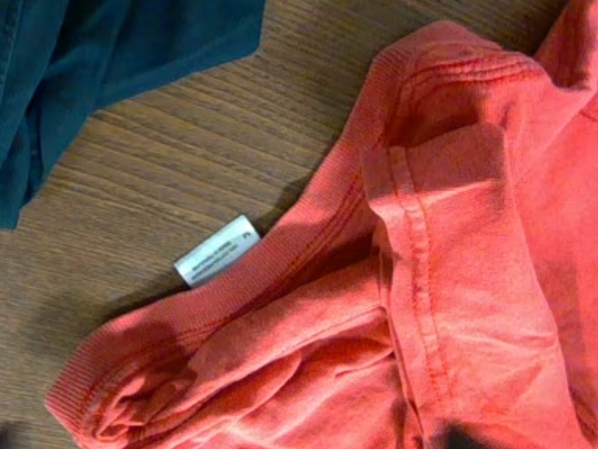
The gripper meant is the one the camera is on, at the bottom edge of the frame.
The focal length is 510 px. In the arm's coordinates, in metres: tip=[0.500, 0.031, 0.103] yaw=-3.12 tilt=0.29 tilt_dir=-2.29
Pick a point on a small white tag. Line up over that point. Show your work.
Small white tag: pixel (219, 251)
Going straight down, the gripper lands at: (178, 289)
Error right in the picture ≈ 0.016 m
Error up in the picture ≈ 0.014 m
Picture right, in the arm's axes = (cos(yaw), sin(yaw)) = (cos(-3.12), sin(-3.12)) = (-1.000, -0.022)
Picture up, in the arm's axes = (-sin(yaw), cos(yaw)) = (0.022, -1.000)
Move = error right × picture right + error up × picture up = 0.016 × (-1.000, -0.022) + 0.014 × (0.022, -1.000) = (-0.016, -0.014) m
Target = tip + move = (0.500, 0.031) + (-0.016, -0.014) = (0.484, 0.017) m
Length of the move = √((-0.016)² + (-0.014)²) = 0.021 m
Lined up before moving (within 0.02 m)? 0.021 ≥ 0.02, so no
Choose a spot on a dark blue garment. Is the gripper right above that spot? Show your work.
Dark blue garment: pixel (38, 52)
Going straight down, the gripper lands at: (178, 289)
Error right in the picture ≈ -0.040 m
Error up in the picture ≈ 0.078 m
Picture right, in the arm's axes = (cos(yaw), sin(yaw)) = (cos(-3.12), sin(-3.12)) = (-1.000, -0.022)
Picture up, in the arm's axes = (-sin(yaw), cos(yaw)) = (0.022, -1.000)
Move = error right × picture right + error up × picture up = -0.040 × (-1.000, -0.022) + 0.078 × (0.022, -1.000) = (0.042, -0.077) m
Target = tip + move = (0.500, 0.031) + (0.042, -0.077) = (0.542, -0.046) m
Length of the move = √(0.042² + (-0.077)²) = 0.088 m
Lined up (within 0.02 m)? 0.088 ≥ 0.02, so no
